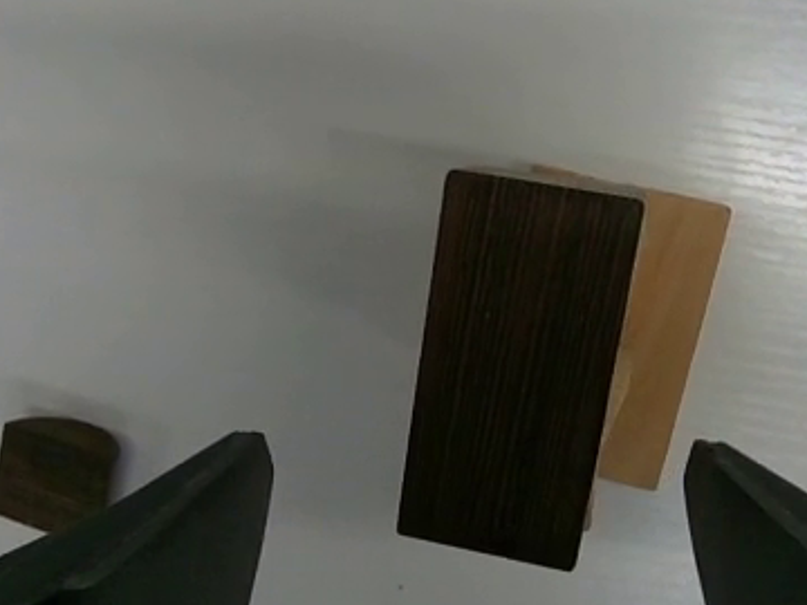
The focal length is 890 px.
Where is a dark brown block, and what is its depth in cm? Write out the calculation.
Position in the image: (532, 252)
Endpoints: (485, 551), (547, 180)
Apparent span = √((547 − 485)² + (551 − 180)²) = 376 px
Real span ≈ 5.9 cm
Depth = focal length × real span / apparent span = 890 × 5.9 / 376 = 14.0 cm
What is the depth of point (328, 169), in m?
0.238
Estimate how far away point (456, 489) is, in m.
0.141
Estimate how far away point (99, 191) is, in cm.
25.1
